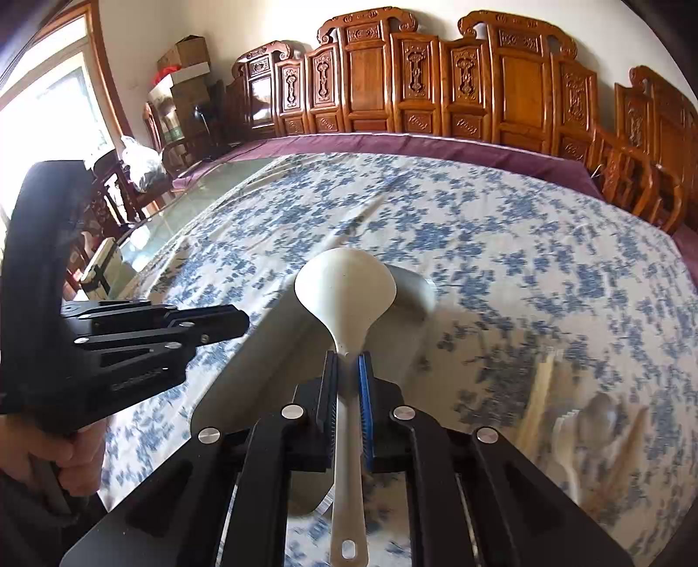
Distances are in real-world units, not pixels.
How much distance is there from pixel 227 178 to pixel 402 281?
25.83 inches

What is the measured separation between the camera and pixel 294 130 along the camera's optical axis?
4.260 ft

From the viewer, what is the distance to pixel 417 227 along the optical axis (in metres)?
0.351

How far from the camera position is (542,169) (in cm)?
66.6

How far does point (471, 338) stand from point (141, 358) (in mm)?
247

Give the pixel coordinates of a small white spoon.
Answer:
(602, 415)

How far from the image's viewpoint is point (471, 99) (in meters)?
0.801

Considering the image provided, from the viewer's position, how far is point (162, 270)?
385 millimetres

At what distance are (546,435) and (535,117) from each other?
114.8cm

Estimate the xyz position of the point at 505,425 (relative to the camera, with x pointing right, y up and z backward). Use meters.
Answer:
(0.127, -0.105, -0.169)

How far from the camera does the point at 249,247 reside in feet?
1.269

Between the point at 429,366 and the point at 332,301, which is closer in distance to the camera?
the point at 332,301

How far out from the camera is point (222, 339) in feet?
0.502

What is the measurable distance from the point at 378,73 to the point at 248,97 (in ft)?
2.948

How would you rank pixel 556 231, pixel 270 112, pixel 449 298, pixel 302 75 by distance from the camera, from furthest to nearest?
pixel 270 112 > pixel 302 75 > pixel 556 231 > pixel 449 298

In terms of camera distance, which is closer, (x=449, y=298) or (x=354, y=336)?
(x=354, y=336)

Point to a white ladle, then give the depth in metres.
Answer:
[345, 292], 0.150 metres

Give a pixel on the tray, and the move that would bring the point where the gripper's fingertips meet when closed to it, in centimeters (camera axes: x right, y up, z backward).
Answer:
[244, 371], offset (-8.6, -2.7, -7.7)

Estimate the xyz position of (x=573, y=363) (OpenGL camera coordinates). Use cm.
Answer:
(21.7, -6.6, -18.4)

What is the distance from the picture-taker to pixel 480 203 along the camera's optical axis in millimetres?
371
